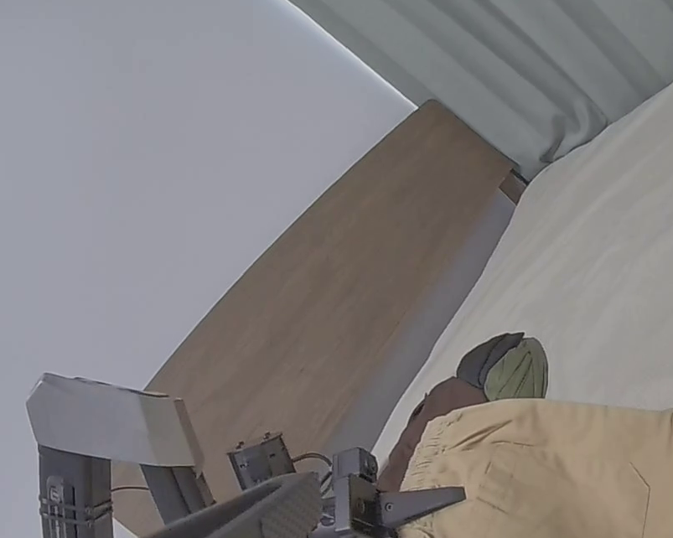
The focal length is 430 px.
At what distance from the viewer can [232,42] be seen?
4.751 ft

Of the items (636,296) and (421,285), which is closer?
(636,296)

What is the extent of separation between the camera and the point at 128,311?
3.582 ft

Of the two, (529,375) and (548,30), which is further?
(548,30)

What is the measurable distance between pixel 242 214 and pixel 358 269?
1.149 feet

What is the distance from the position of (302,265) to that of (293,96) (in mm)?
603

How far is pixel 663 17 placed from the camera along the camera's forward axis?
0.786m

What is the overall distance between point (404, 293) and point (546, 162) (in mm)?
665

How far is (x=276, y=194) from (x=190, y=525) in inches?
49.01

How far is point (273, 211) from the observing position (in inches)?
49.82

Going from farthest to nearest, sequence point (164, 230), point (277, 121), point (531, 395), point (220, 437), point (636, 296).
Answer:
1. point (277, 121)
2. point (164, 230)
3. point (220, 437)
4. point (531, 395)
5. point (636, 296)

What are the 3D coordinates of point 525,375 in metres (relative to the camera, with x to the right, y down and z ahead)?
(0.251, 0.151, 0.552)

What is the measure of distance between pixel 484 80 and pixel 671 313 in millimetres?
1125

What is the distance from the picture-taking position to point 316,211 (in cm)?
123.0

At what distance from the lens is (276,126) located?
1372mm

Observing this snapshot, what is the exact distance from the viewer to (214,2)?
4.884 ft

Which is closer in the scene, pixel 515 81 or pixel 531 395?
pixel 531 395

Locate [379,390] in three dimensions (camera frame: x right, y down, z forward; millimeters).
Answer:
(96, 302, 1085)

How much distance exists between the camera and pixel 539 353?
1.911ft

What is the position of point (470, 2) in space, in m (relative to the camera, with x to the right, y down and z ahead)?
(0.342, -0.799, 1.142)

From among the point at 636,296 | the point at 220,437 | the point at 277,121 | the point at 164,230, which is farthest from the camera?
the point at 277,121

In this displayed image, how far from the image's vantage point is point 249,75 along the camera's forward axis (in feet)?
4.655

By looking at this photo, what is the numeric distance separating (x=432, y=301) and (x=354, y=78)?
2.793 feet
